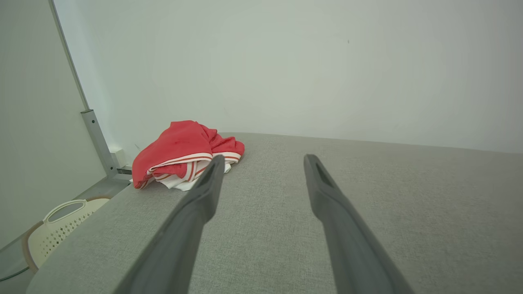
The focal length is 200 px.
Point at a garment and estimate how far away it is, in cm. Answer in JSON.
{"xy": [179, 153], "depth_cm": 34.9}
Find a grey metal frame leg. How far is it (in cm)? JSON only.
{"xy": [98, 143], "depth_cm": 85.9}
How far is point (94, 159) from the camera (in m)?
0.862
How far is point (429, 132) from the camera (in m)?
0.612
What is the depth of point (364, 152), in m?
0.436
